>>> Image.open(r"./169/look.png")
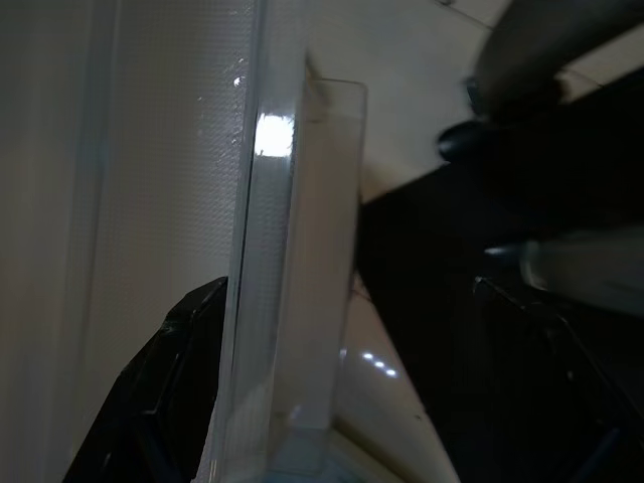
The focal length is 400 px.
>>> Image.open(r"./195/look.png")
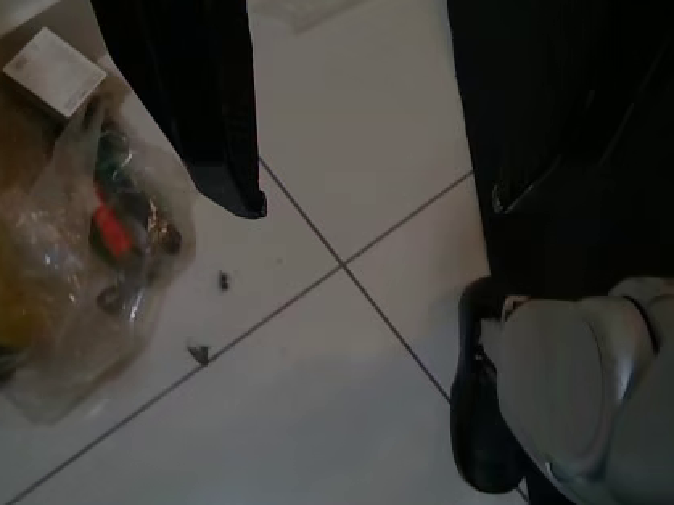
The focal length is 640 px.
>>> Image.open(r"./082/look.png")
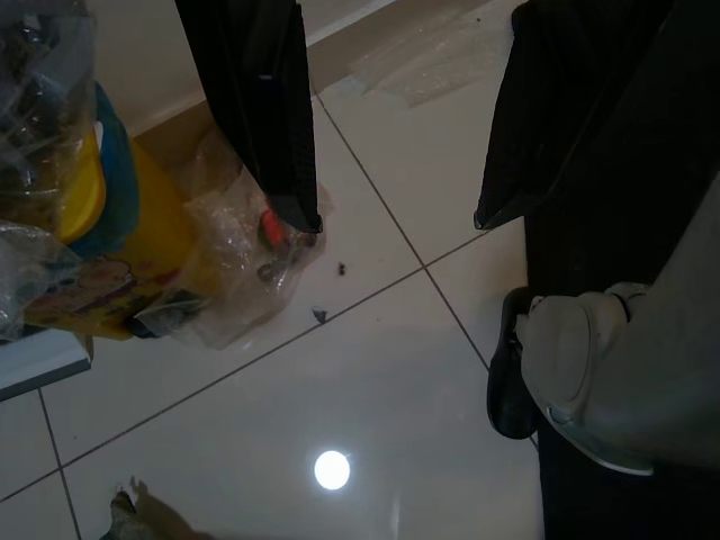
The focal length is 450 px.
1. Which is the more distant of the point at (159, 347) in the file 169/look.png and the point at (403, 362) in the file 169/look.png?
The point at (403, 362) in the file 169/look.png sits farther back.
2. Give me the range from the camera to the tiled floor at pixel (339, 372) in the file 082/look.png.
0.575 m, roughly.
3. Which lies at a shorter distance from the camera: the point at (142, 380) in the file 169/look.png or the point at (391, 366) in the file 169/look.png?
The point at (142, 380) in the file 169/look.png, by the look of it.
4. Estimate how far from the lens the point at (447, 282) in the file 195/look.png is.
Estimated at 0.608 m.
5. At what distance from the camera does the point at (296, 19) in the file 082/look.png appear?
Estimated at 0.072 m.
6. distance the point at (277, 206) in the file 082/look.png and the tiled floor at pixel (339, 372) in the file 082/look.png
0.503 m or so.
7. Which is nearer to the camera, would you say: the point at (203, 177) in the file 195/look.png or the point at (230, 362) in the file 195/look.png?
Should be the point at (203, 177) in the file 195/look.png.
